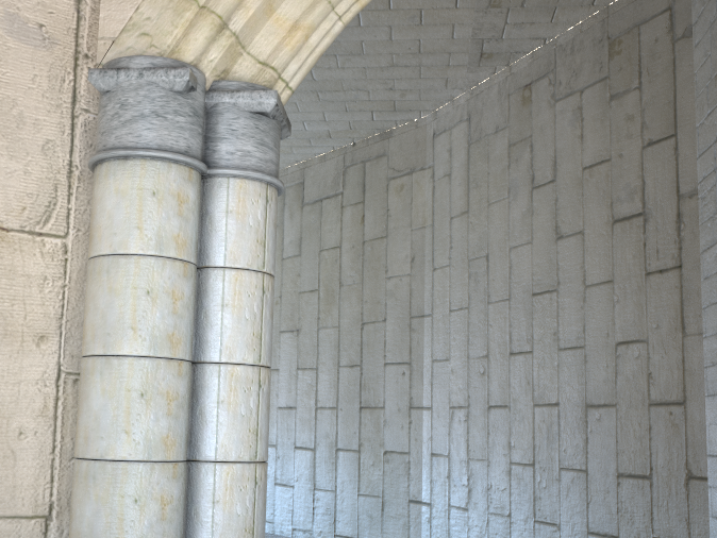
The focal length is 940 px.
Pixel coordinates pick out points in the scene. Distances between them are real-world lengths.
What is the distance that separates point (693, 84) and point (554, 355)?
171 cm

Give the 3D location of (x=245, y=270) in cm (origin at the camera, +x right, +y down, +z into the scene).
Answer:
(-28, 0, 229)

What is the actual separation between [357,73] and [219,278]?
447cm

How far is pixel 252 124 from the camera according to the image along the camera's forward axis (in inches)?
92.7

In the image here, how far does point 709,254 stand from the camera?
14.7ft

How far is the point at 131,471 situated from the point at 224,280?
51cm

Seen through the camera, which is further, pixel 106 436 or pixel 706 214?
pixel 706 214

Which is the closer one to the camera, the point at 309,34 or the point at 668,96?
the point at 309,34

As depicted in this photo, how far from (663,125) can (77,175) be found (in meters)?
3.48

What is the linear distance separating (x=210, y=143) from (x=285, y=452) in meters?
6.24

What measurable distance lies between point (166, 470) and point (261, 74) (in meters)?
1.02

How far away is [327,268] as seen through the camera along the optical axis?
8.12 m

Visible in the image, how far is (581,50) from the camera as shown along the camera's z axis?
18.5 ft

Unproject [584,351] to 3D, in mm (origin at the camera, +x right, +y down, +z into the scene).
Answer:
(1261, 462, 5338)

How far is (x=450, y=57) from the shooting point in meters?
6.22

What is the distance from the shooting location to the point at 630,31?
17.2 feet

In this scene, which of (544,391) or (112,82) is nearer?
(112,82)

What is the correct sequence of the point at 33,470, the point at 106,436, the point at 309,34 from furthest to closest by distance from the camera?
the point at 309,34 → the point at 33,470 → the point at 106,436

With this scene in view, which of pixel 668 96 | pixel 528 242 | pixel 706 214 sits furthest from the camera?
pixel 528 242

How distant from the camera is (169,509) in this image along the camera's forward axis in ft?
6.85

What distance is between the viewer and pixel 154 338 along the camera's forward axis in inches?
83.1

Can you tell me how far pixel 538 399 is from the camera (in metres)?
5.68

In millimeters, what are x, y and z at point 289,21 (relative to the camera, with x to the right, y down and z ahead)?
(-178, -639, 2436)
